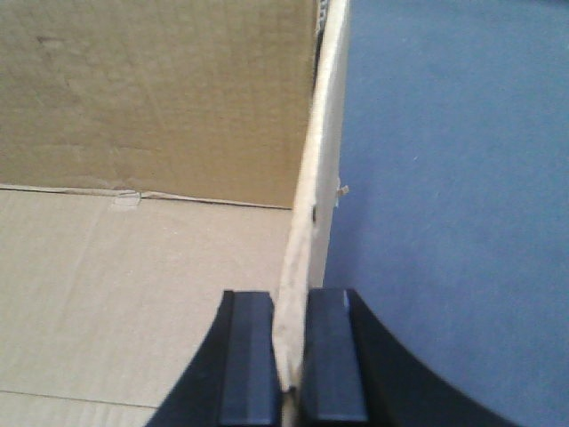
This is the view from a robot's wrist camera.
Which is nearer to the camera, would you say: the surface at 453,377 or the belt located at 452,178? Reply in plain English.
The surface at 453,377, it seems.

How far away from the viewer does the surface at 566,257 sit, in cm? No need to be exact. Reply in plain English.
I'd say 46 centimeters.

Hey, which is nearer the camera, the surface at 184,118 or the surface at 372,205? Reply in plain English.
The surface at 184,118 sits closer.

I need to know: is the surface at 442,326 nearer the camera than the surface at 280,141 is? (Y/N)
N

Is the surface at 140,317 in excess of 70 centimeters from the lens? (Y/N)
N

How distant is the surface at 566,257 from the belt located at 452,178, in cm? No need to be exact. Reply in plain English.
About 14 centimeters apart.

